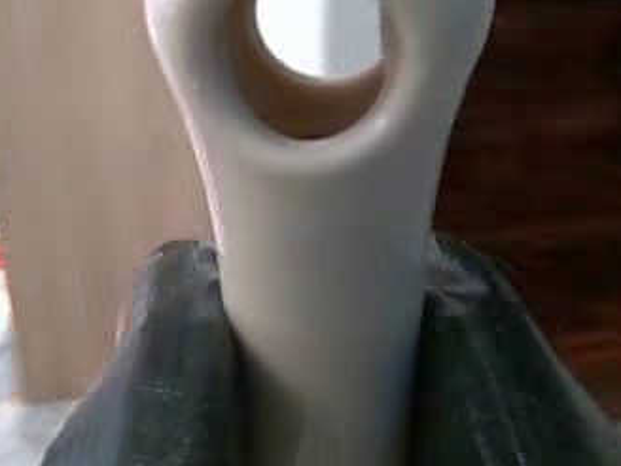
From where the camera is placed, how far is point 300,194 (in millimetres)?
65

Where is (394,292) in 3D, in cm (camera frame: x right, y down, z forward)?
(0.8, 0.5, 7.1)

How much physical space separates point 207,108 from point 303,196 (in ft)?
0.04

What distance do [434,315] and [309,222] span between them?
19 mm

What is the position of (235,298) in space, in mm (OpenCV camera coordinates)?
(-7, 6, 73)

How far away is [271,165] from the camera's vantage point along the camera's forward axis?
6.5cm

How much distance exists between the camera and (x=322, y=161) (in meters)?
0.06

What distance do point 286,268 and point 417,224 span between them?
0.48 inches

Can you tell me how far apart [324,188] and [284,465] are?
1.29 inches

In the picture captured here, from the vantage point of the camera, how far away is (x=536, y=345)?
0.07 m

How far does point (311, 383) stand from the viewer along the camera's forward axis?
0.07 meters

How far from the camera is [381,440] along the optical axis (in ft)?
0.27

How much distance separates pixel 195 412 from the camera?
61mm

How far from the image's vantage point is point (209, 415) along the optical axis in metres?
0.06

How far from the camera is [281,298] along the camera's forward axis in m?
0.07

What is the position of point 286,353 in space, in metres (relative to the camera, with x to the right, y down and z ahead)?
(-0.002, 0.011, 0.073)
